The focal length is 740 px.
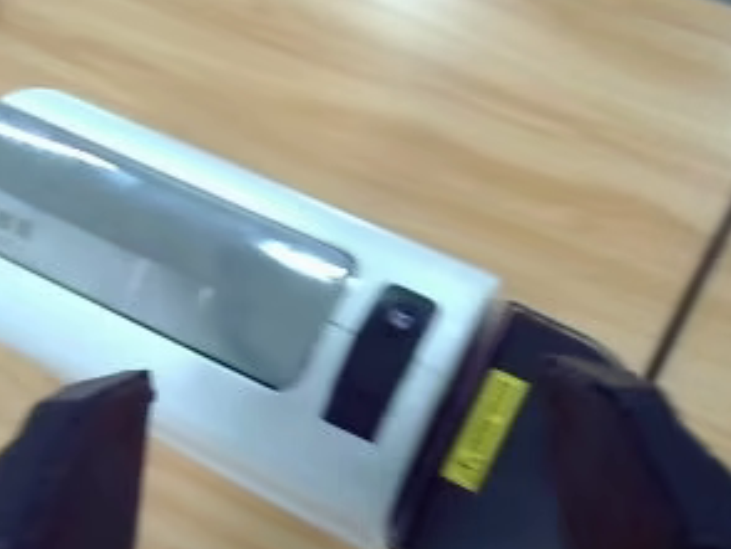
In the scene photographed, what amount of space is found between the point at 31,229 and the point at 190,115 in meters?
0.298

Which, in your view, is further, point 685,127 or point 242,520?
point 685,127

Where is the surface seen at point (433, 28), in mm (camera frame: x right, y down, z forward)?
(46, -164, 545)

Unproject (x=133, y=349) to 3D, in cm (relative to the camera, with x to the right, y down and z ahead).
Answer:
(-7.7, 2.4, 24.2)

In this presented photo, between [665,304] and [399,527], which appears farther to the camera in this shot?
[665,304]

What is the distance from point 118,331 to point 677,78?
417 millimetres

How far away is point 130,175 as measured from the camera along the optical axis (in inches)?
10.21

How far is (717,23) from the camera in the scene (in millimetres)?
528

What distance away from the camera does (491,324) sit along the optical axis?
282 mm

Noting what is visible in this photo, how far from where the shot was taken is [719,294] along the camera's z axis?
456 mm

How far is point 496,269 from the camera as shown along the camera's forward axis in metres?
0.474

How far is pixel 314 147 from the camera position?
1.698 feet

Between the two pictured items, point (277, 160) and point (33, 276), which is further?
point (277, 160)

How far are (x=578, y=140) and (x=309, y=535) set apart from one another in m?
0.304

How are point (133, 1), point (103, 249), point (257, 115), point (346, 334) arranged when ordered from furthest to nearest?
1. point (133, 1)
2. point (257, 115)
3. point (103, 249)
4. point (346, 334)

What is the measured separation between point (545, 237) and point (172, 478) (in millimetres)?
277

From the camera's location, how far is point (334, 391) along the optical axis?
0.223 meters

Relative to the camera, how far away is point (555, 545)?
0.250m

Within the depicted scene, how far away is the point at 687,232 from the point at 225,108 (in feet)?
1.029

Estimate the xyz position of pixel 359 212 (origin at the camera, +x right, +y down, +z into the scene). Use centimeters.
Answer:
(-0.4, -3.9, 49.7)

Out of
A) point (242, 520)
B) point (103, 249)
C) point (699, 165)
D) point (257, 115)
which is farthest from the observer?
point (257, 115)

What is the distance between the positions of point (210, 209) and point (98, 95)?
343mm

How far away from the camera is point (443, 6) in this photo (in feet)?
1.808
